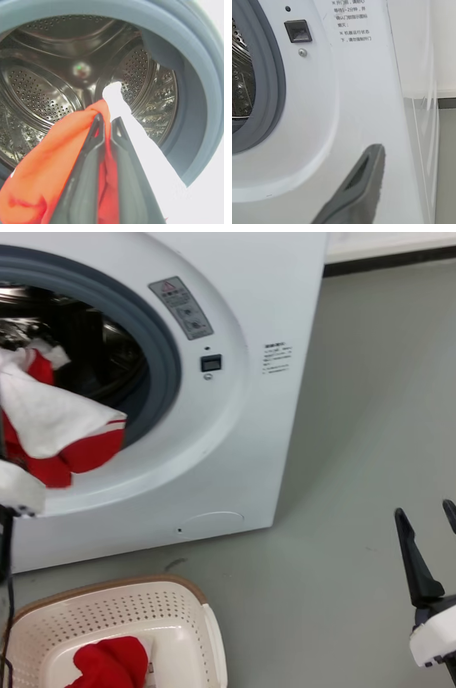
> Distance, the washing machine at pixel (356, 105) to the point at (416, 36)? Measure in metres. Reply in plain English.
The point at (416, 36) lies at a distance from the washing machine at pixel (356, 105) of about 0.180 meters.
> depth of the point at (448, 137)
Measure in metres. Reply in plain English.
Looking through the camera, the point at (448, 137) is about 0.838 meters away.
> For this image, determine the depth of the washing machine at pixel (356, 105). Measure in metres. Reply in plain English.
The camera sees the washing machine at pixel (356, 105) at a depth of 0.332 meters.
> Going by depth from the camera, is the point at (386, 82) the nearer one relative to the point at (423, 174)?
yes
